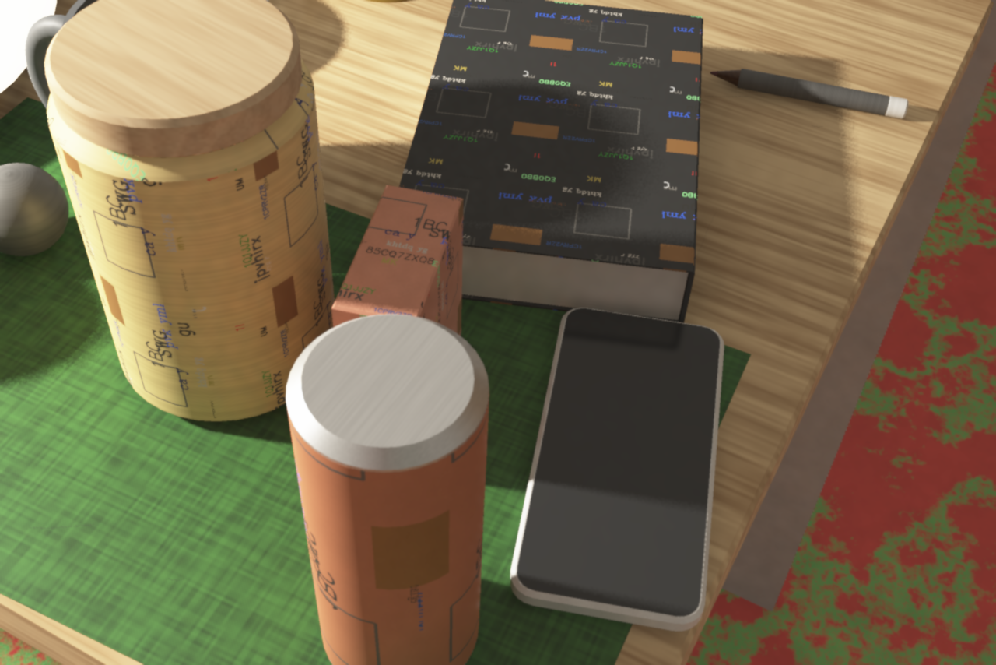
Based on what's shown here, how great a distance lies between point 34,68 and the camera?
1.712 feet

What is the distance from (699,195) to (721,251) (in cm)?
3.9

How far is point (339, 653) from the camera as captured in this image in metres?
0.382

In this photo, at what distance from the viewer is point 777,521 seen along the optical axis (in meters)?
1.354

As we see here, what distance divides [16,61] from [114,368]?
0.640 ft

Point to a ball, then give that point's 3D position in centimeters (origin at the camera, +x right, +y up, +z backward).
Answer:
(30, 209), at (-19.5, 5.1, -50.0)

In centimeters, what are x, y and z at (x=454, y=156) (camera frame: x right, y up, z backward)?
(-1.9, 7.8, -53.2)

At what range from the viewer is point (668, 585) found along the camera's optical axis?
417 mm

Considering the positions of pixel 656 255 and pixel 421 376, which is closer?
pixel 421 376

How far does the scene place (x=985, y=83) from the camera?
2.935 feet

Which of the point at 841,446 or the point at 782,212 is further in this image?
the point at 841,446

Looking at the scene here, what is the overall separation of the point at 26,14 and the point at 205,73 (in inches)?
11.64

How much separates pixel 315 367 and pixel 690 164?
0.886ft

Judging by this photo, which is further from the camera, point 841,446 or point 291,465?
point 841,446

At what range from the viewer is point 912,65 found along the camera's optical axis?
2.124 ft

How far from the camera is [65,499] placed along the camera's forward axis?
0.442m

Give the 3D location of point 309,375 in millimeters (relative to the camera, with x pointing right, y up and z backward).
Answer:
(-49, -11, -312)

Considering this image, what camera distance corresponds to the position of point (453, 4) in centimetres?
61.3

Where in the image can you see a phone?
(623, 472)
